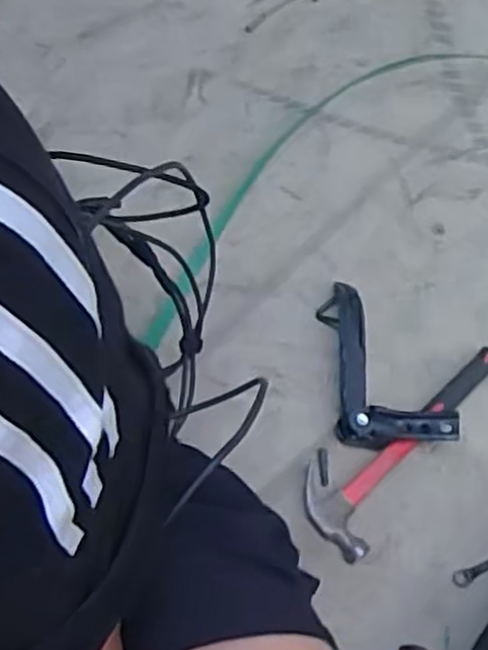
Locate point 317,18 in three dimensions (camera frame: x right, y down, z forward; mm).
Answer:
(101, -415, 1032)

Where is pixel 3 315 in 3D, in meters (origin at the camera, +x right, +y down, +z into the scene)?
(-0.064, -0.002, 0.205)

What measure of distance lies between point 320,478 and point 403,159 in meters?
0.42

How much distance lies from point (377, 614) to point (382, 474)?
0.14 meters

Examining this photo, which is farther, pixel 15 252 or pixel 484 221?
pixel 484 221

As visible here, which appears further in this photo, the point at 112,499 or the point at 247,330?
the point at 247,330

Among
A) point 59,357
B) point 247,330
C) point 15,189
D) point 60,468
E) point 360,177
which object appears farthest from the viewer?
point 360,177

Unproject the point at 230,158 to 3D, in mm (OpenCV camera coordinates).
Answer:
(-15, -203, 926)

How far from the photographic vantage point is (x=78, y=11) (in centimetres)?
100.0

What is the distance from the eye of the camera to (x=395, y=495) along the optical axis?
0.74 metres

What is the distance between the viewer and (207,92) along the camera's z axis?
3.190ft

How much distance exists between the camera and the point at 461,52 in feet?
3.27

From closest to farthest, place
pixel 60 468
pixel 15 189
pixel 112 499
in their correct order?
pixel 15 189, pixel 60 468, pixel 112 499

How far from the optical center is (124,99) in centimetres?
95.8

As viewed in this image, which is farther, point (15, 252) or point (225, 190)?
point (225, 190)

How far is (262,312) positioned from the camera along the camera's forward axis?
2.734 feet

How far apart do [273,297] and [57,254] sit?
0.63 m

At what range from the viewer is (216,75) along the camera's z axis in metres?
0.98

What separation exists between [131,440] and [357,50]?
81.5 cm

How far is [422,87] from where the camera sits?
0.98 meters

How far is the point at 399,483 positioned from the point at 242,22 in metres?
0.65

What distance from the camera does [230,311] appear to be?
0.83 metres

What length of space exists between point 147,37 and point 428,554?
729 millimetres
